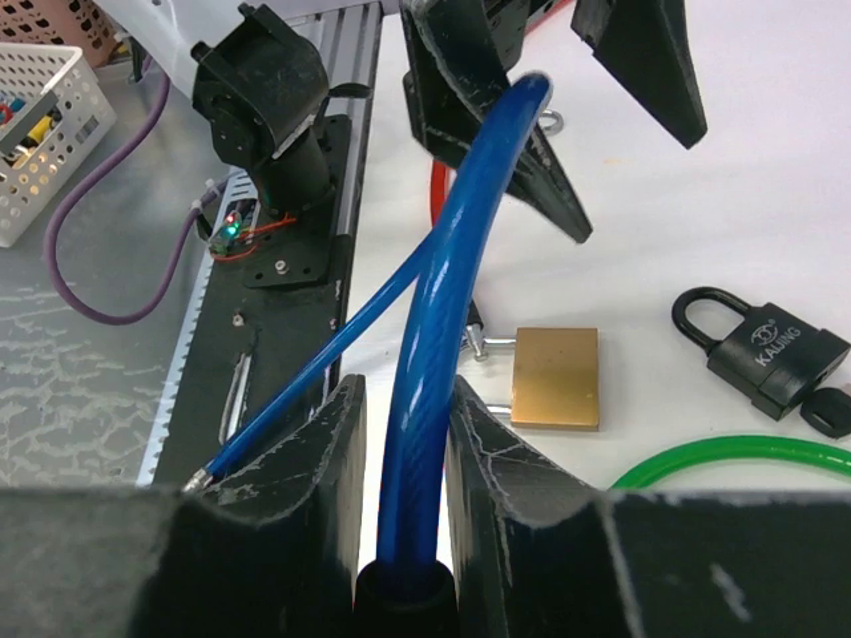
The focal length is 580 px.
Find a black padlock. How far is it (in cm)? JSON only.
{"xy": [777, 358], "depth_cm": 31.0}
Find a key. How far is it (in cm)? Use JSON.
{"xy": [831, 411], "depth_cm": 30.8}
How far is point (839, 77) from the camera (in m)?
0.447
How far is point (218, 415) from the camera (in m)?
0.396
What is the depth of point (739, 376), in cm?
31.7
